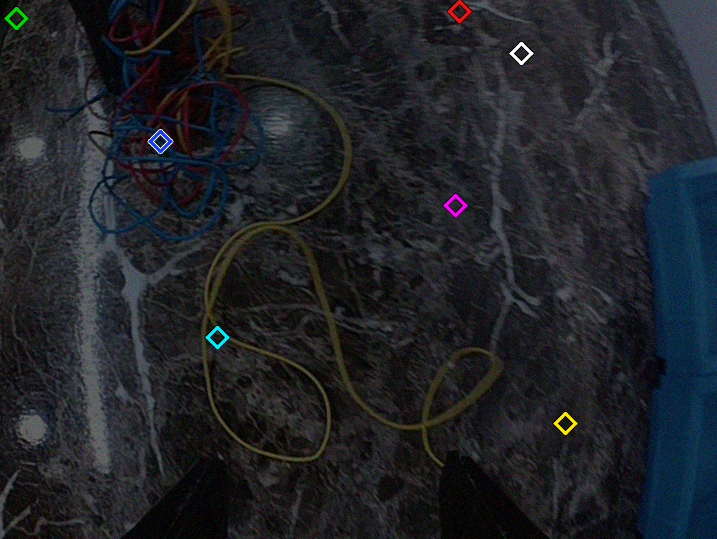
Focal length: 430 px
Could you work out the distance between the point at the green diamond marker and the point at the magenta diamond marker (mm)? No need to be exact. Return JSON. {"answer_mm": 334}
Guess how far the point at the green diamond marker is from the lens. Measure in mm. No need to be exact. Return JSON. {"answer_mm": 196}
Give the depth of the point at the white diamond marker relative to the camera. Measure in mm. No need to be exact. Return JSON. {"answer_mm": 299}
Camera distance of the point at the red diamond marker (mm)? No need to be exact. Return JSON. {"answer_mm": 288}
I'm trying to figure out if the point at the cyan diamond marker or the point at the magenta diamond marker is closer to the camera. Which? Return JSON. {"answer": "point at the cyan diamond marker"}
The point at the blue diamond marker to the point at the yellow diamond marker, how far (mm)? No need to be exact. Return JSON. {"answer_mm": 305}
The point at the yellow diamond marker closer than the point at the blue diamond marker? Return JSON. {"answer": false}
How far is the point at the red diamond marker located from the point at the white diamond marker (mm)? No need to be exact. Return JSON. {"answer_mm": 60}
